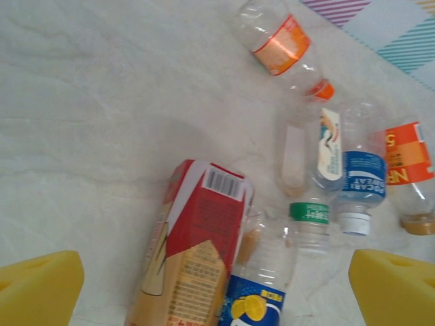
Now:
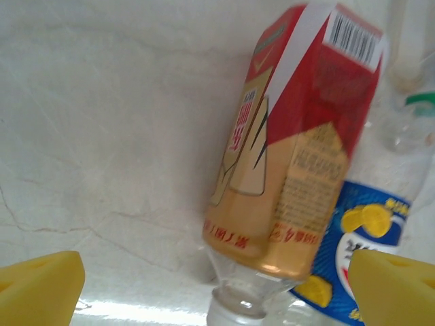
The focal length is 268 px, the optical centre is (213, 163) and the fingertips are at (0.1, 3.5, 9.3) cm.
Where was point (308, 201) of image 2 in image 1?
[194, 298]
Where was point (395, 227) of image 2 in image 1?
[272, 311]
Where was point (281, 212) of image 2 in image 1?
[173, 309]
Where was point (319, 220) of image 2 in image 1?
[204, 312]
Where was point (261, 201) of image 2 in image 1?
[160, 300]
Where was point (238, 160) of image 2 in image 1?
[149, 267]
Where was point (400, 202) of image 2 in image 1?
[271, 292]
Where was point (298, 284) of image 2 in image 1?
out of view
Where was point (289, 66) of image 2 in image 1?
[181, 202]
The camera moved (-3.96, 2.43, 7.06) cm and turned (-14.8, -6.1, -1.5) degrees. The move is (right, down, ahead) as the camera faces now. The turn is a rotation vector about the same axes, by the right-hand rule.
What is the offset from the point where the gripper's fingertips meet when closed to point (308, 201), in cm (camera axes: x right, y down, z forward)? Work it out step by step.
In image 1: (194, 298)
Lens distortion: small
With the camera's turn undone = (194, 298) rotated by (14.8, 6.1, 1.5) degrees = (221, 219)
Disparity in x = 221 − 308 = -87 px
Pixels from centre = 221 − 213 = 8 px
Depth = (focal length × move right − pixels from centre × move ahead) ÷ disparity = (268 × (-3.96) − 8 × 7.06) ÷ (-87) = (-1061.28 − 56.48) ÷ (-87) = -1117.76 ÷ (-87) = 12.8 cm
Right of the camera = (x − centre x) × depth ÷ focal length = (308 − 213) × 12.8 ÷ 268 = 4.5 cm
Down from the camera = (y − centre y) × depth ÷ focal length = (201 − 163) × 12.8 ÷ 268 = 1.8 cm
From the fingertips = (right, down, depth) − fingertips = (4.5, 1.8, 12.8) − (0.1, 3.5, 9.3) = (4.4, -1.7, 3.5) cm
Would the fingertips close on that exact spot? no
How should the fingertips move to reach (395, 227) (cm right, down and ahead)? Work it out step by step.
In image 1: (272, 311)
Lens distortion: small
With the camera's turn undone = (272, 311) rotated by (14.8, 6.1, 1.5) degrees = (293, 235)
Disparity in x = 293 − 395 = -102 px
Pixels from centre = 293 − 213 = 80 px
Depth = (focal length × move right − pixels from centre × move ahead) ÷ disparity = (268 × (-3.96) − 80 × 7.06) ÷ (-102) = (-1061.28 − 564.8) ÷ (-102) = -1626.08 ÷ (-102) = 15.9 cm
Right of the camera ≈ 11.0 cm
Down from the camera ≈ 3.8 cm
From the fingertips = (right, down, depth) − fingertips = (11.0, 3.8, 15.9) − (0.1, 3.5, 9.3) = (10.9, 0.3, 6.6) cm
Would the fingertips close on that exact spot? no
